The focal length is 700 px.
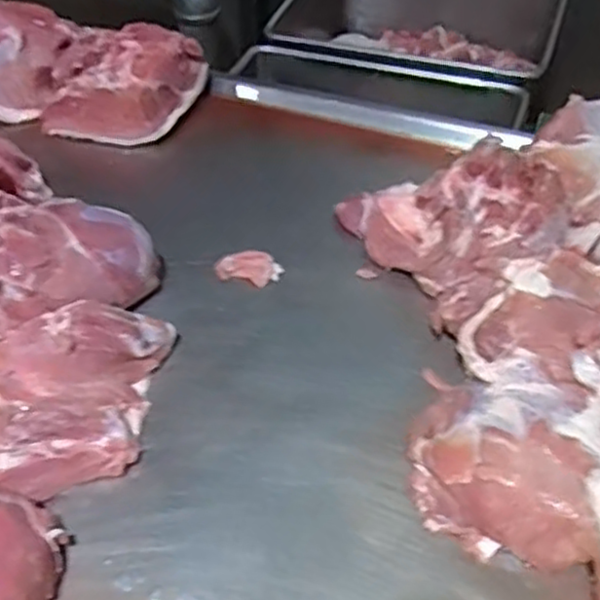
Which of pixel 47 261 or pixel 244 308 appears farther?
pixel 244 308

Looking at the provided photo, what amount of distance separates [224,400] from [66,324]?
19.4cm

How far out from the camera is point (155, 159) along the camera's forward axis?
1.150m

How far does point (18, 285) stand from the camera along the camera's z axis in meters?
0.774

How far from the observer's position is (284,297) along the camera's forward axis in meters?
0.912

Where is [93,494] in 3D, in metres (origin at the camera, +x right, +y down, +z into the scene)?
(-0.215, 0.202, 0.698)

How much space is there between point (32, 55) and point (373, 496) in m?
0.860

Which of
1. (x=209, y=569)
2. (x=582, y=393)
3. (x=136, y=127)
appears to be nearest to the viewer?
(x=209, y=569)

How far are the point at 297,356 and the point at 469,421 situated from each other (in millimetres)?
231

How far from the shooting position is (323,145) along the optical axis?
3.764ft

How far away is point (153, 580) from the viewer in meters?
0.644

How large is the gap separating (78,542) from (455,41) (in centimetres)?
175.7

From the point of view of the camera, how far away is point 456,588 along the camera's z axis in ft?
2.131

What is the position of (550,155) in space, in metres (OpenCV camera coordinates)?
(0.311, -0.176, 0.928)

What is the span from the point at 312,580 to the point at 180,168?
718 millimetres

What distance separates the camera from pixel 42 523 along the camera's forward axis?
2.053 ft

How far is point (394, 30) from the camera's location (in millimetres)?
2166

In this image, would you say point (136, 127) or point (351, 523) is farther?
point (136, 127)

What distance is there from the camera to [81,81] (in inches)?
42.34

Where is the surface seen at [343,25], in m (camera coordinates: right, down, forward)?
(0.118, -0.777, 2.130)

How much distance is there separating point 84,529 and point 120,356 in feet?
0.637

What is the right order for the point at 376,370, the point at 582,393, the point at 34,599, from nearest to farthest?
1. the point at 34,599
2. the point at 582,393
3. the point at 376,370

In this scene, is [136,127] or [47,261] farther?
[136,127]
